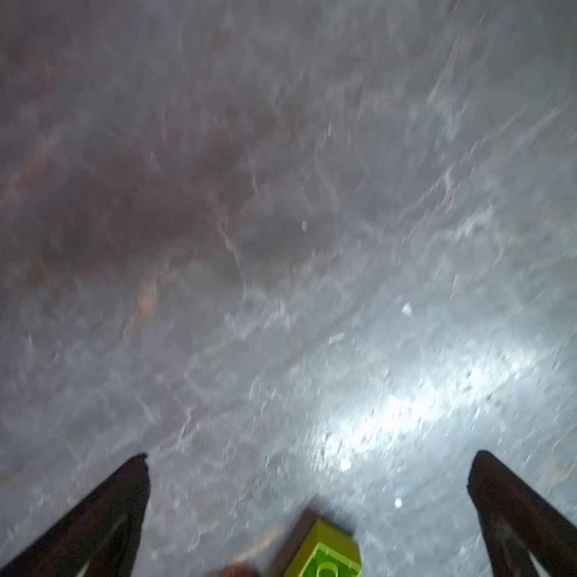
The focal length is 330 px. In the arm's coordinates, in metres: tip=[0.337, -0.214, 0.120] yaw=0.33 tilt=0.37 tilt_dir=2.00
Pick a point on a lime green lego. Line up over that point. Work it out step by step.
Lime green lego: at (328, 556)
Where the gripper would land: (313, 354)
Error right in the picture ≈ 0.009 m
Error up in the picture ≈ -0.115 m
Picture right, in the arm's axes = (cos(yaw), sin(yaw)) = (cos(0.33), sin(0.33)) = (0.946, 0.324)
Picture up, in the arm's axes = (-sin(yaw), cos(yaw)) = (-0.324, 0.946)
Move = error right × picture right + error up × picture up = 0.009 × (0.946, 0.324) + (-0.115) × (-0.324, 0.946) = (0.046, -0.106) m
Goal = tip + move = (0.337, -0.214) + (0.046, -0.106) = (0.383, -0.320) m
Distance to move = √(0.046² + (-0.106)²) = 0.116 m
Lined up before moving (within 0.02 m)? 0.116 ≥ 0.02, so no
